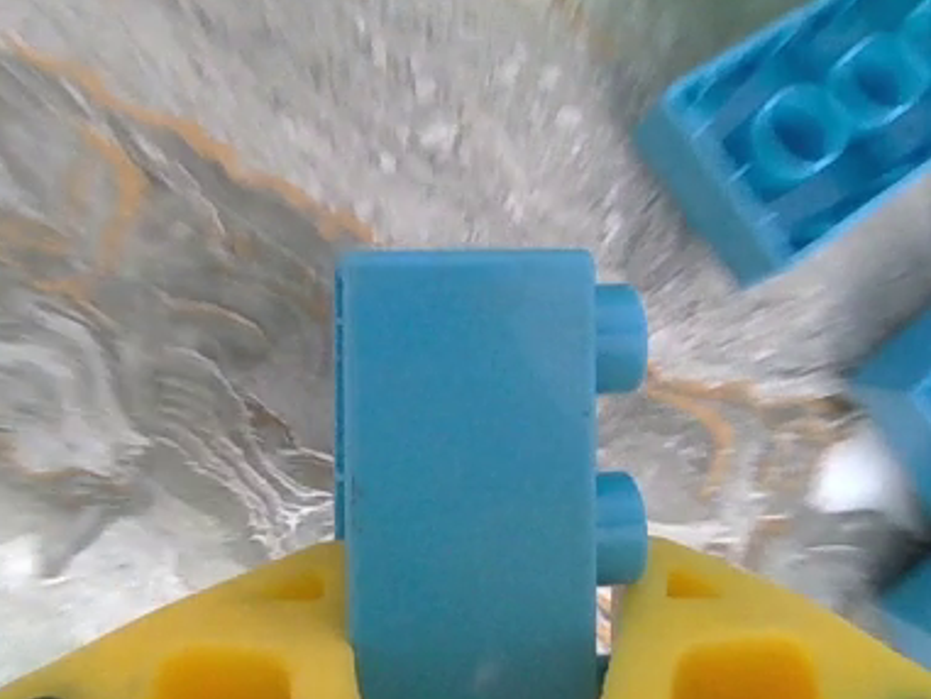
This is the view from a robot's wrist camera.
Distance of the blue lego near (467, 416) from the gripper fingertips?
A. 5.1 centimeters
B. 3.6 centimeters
B. 3.6 centimeters
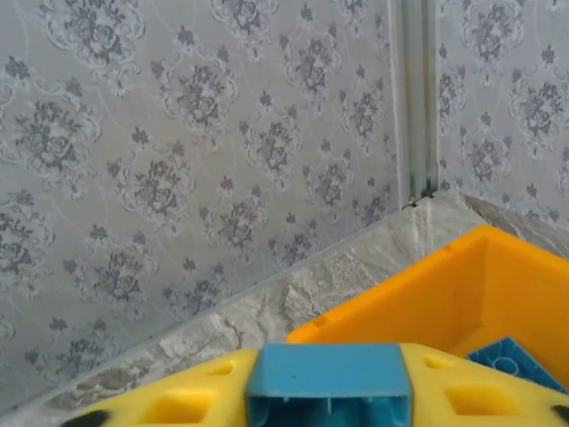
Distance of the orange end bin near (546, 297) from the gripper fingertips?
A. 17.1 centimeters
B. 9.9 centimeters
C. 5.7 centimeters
A. 17.1 centimeters
